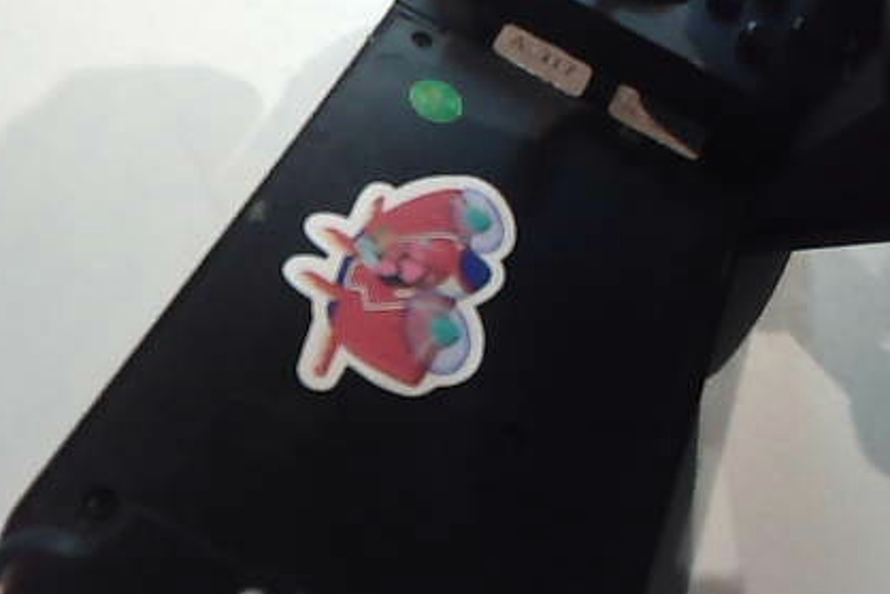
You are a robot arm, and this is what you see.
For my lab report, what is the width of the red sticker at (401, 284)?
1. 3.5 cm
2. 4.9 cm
1. 3.5 cm
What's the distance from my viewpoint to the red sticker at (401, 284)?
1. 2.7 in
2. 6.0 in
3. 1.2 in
2. 6.0 in
